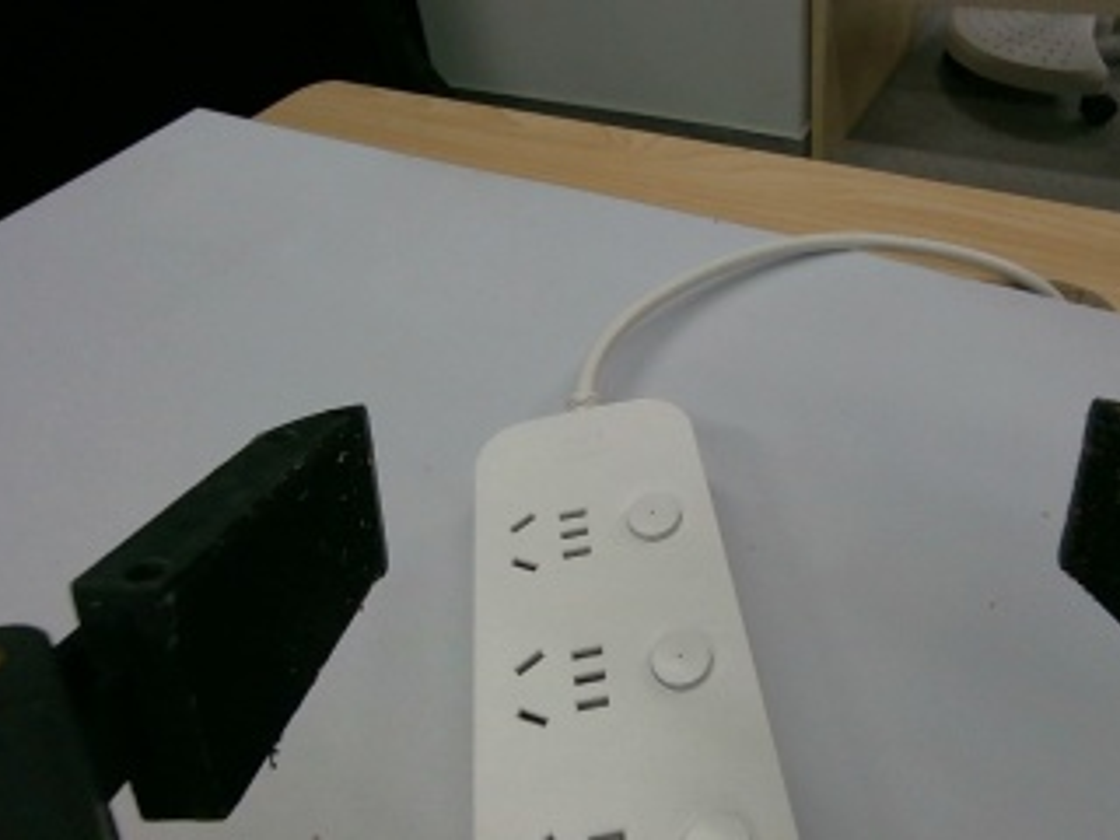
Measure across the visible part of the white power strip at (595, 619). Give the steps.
Real size: about 6.7 cm
Edge pixels: (477, 619), (740, 619)
Size in pixels = 740 - 477 = 263 px
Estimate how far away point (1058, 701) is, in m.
0.193
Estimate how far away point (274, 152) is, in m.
0.488
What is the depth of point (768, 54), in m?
1.412
